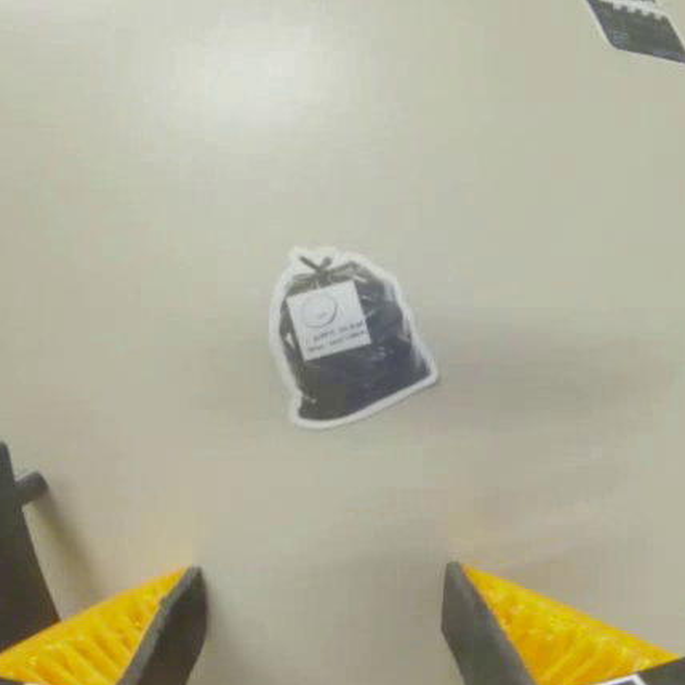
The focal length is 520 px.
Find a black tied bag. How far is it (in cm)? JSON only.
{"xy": [344, 380], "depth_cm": 13.9}
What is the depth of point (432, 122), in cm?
13.5
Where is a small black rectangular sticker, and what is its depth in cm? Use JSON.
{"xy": [629, 15], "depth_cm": 13.1}
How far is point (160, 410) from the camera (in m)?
0.140
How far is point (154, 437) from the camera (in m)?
0.141
